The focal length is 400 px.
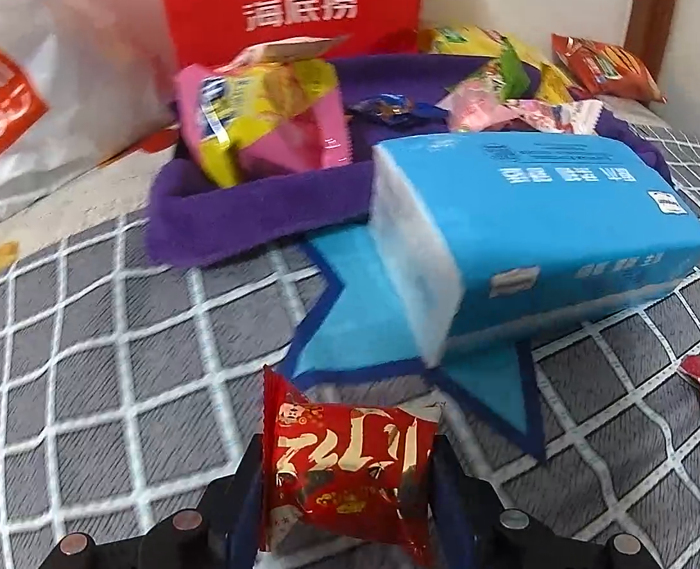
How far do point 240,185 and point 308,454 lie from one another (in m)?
0.126

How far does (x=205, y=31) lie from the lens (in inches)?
10.79

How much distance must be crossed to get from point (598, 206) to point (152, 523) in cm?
21.0

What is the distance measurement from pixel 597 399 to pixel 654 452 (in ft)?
0.123

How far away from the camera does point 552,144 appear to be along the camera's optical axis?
0.162 metres

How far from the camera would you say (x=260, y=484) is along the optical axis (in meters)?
0.089

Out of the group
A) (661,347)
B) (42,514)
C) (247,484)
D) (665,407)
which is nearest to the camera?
(247,484)

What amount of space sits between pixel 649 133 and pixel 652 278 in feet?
1.005

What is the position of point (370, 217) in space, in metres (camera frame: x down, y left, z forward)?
(-0.035, -0.011, 0.202)

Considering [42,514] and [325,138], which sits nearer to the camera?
[42,514]

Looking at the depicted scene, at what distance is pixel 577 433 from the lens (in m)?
0.130

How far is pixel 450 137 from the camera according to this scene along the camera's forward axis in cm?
15.9

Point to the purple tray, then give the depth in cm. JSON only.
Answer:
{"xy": [254, 207], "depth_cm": 17.6}

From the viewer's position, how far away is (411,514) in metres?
0.089

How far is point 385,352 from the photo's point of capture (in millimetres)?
158

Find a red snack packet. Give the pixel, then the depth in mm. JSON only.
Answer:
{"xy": [350, 476], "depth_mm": 89}

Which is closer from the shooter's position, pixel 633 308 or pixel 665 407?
pixel 665 407

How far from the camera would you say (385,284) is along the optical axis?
181mm

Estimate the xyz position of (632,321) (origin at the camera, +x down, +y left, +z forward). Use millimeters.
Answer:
(13, -147, 166)
